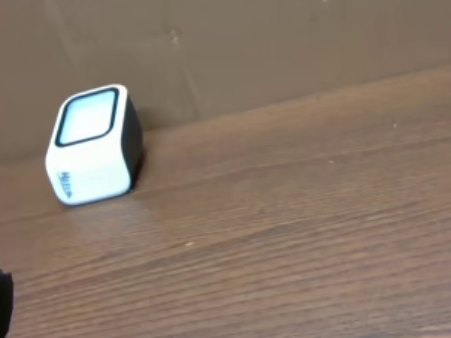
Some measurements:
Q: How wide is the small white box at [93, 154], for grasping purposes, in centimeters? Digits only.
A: 11.1
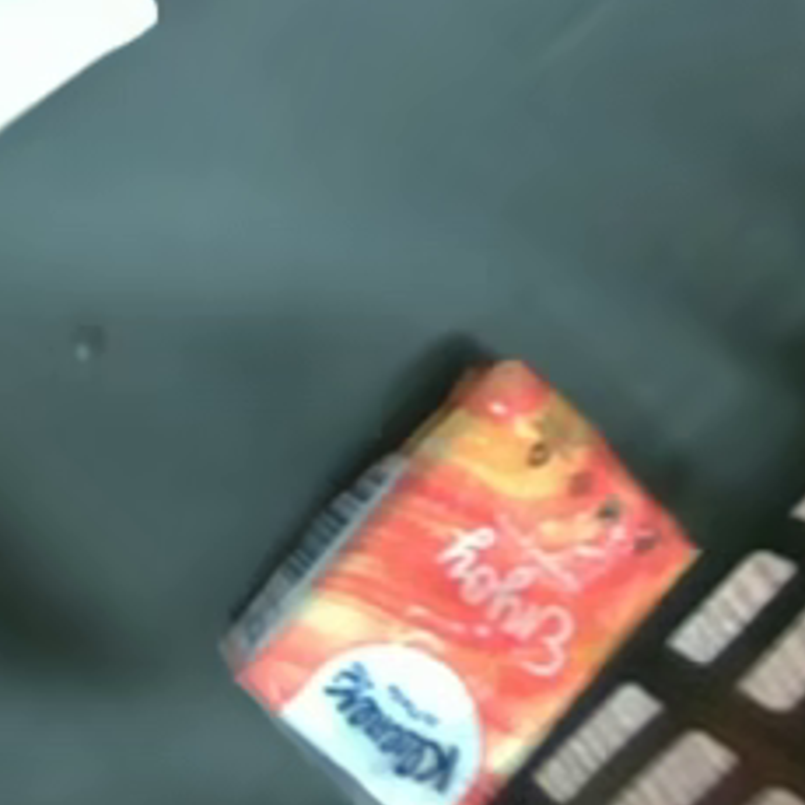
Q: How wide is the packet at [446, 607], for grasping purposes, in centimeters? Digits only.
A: 7.6
